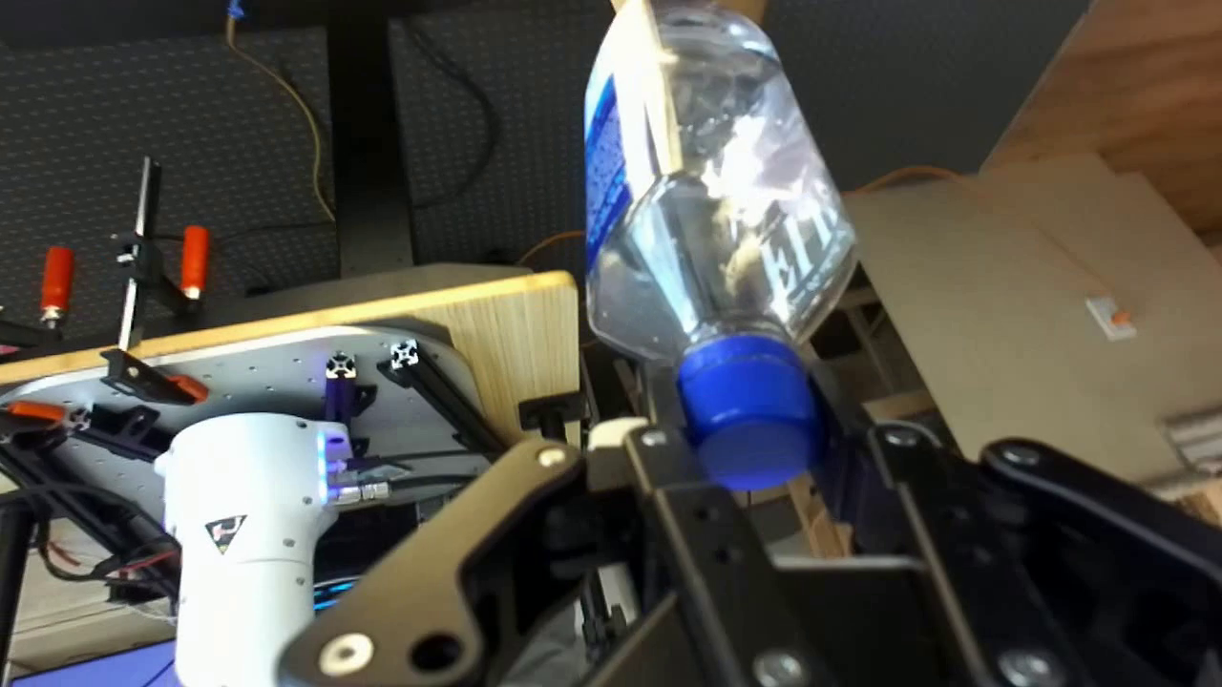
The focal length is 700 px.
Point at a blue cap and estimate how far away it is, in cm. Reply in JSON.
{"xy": [748, 405], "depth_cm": 14.4}
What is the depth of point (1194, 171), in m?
2.294
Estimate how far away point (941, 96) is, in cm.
168.4
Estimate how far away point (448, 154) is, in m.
1.450
